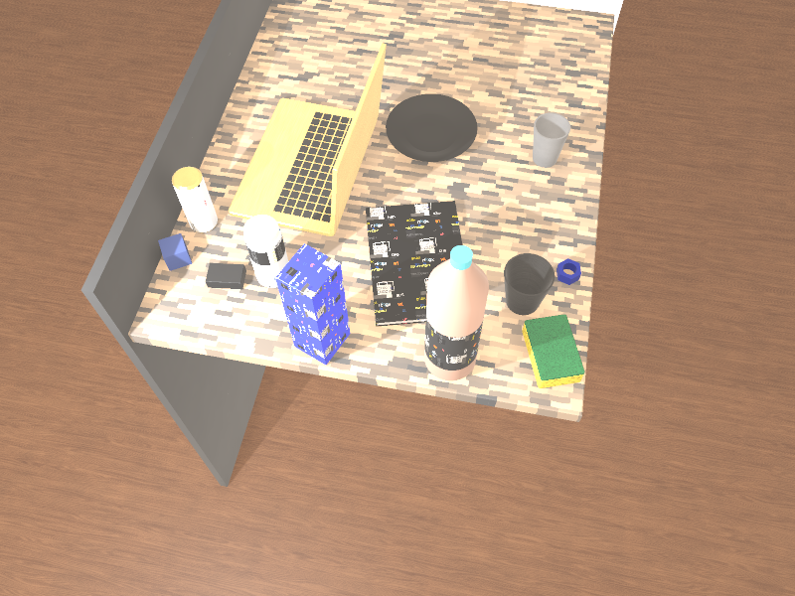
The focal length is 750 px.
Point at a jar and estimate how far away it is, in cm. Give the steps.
Location: (265, 248)
Opposite edges: (249, 255), (284, 246)
Span in pixels = √((284 − 249)² + (255 − 246)²) = 36 px
True span ≈ 5.9 cm
Depth = focal length × true span / span in pixels = 750 × 5.9 / 36 = 122.9 cm
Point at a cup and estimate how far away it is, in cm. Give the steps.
Location: (527, 280)
Opposite edges: (529, 253), (529, 314)
Span in pixels = 314 − 253 = 61 px
True span ≈ 10.4 cm
Depth = focal length × true span / span in pixels = 750 × 10.4 / 61 = 127.9 cm
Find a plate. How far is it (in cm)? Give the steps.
Location: (431, 127)
Opposite edges: (386, 127), (476, 127)
Span in pixels = 476 − 386 = 90 px
True span ≈ 18.3 cm
Depth = focal length × true span / span in pixels = 750 × 18.3 / 90 = 152.5 cm
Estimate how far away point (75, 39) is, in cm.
296.3
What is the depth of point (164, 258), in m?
1.340
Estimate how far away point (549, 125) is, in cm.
146.2
